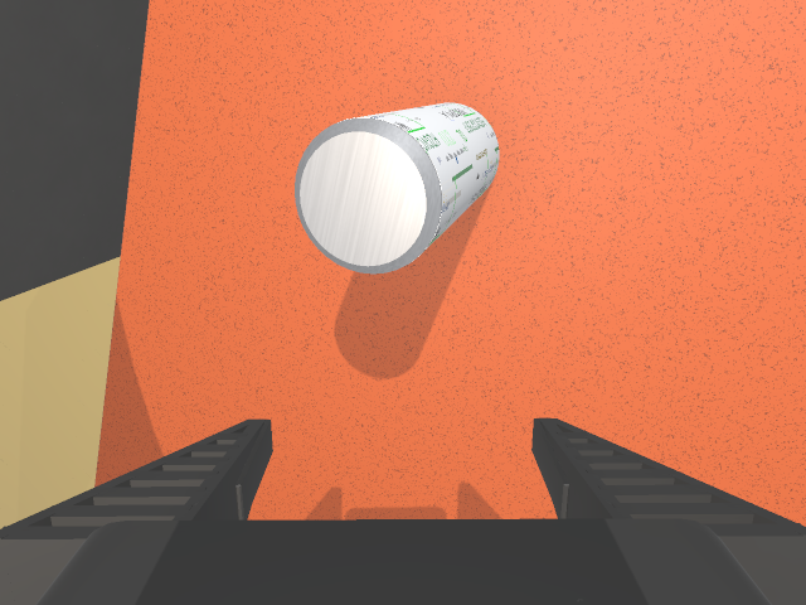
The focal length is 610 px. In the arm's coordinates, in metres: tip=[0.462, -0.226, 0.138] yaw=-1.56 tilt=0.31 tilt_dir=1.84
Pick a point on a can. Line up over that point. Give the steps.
Can: at (393, 183)
Where the gripper would land: (503, 253)
Offset right in the image ~ -0.019 m
Offset up in the image ~ 0.057 m
Image right, in the arm's axes = (cos(yaw), sin(yaw)) = (cos(-1.56), sin(-1.56)) = (0.011, -1.000)
Image up, in the arm's axes = (-sin(yaw), cos(yaw)) = (1.000, 0.011)
Move = offset right * image right + offset up * image up = -0.019 * (0.011, -1.000) + 0.057 * (1.000, 0.011) = (0.057, 0.020) m
New position = tip + move = (0.462, -0.226) + (0.057, 0.020) = (0.519, -0.206) m
Length of the move = sqrt(0.057**2 + 0.020**2) = 0.060 m
Already lined up (within 0.02 m)? 0.060 >= 0.02, so no
